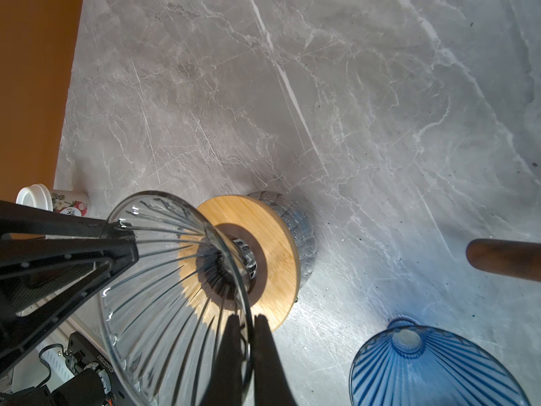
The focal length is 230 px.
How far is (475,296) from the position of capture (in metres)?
0.21

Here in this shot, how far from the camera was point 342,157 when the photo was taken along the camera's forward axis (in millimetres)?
240

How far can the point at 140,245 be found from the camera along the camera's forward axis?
144 millimetres

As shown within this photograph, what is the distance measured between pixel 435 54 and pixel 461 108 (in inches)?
1.98

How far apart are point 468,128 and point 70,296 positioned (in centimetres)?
30.7

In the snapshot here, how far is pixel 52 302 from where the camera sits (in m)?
0.11

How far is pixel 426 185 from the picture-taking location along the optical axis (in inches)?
8.57

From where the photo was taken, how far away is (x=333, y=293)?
24.9cm

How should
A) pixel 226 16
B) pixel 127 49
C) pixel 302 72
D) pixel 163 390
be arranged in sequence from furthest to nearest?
1. pixel 127 49
2. pixel 226 16
3. pixel 302 72
4. pixel 163 390

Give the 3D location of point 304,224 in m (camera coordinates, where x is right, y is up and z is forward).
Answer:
(0.036, -0.022, 0.256)

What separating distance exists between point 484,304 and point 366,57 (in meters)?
0.23

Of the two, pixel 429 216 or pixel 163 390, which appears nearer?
pixel 163 390

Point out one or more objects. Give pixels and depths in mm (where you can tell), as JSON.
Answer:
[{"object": "wooden collar", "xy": [273, 239], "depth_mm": 154}, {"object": "clear glass dripper", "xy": [164, 281]}]

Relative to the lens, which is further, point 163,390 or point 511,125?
point 511,125

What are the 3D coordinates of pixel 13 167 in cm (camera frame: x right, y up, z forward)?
(-49.5, 6.4, 39.7)

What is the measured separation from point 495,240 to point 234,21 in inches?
12.75

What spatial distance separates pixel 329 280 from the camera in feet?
0.82

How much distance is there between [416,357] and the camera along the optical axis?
0.719 ft
